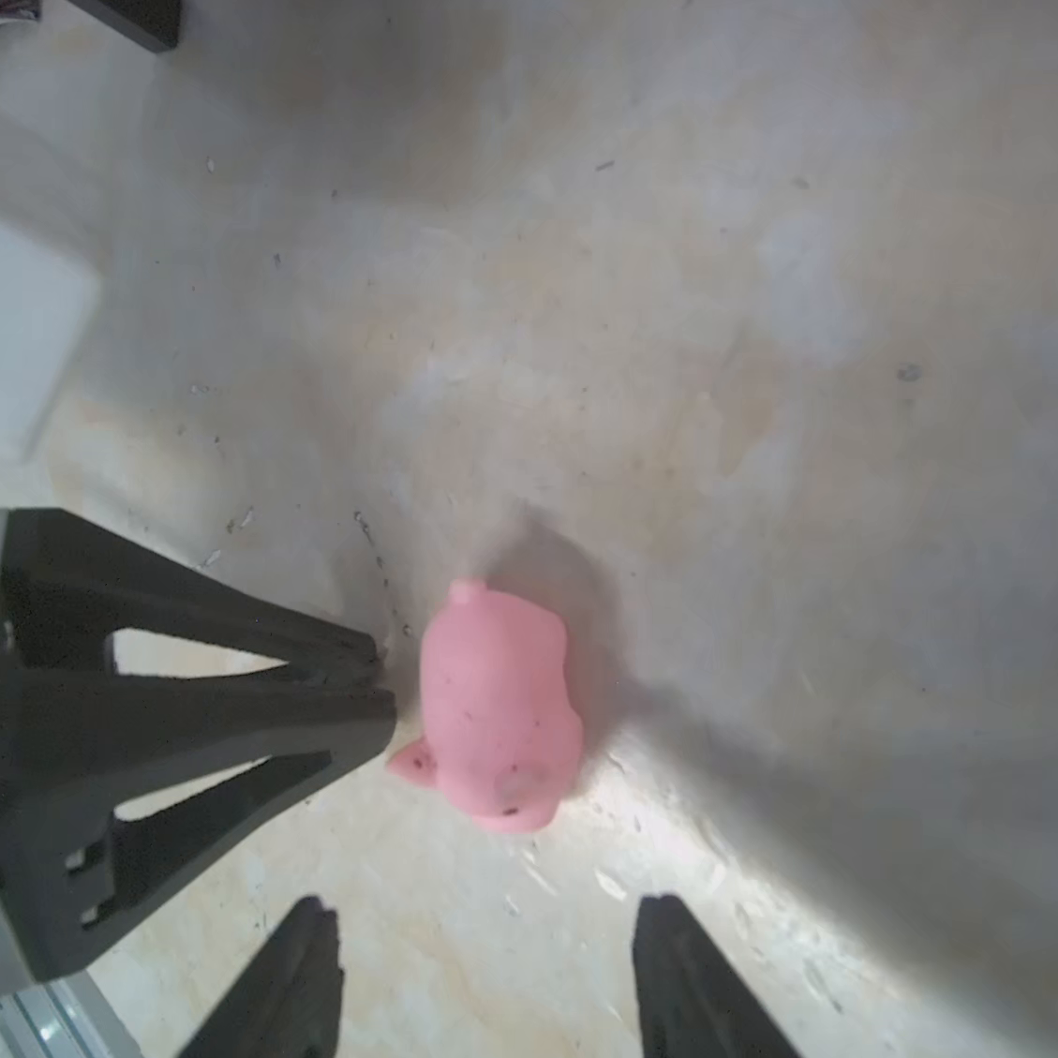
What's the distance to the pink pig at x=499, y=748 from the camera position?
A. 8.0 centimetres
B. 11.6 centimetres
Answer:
B. 11.6 centimetres
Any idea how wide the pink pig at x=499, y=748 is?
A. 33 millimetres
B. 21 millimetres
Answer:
A. 33 millimetres
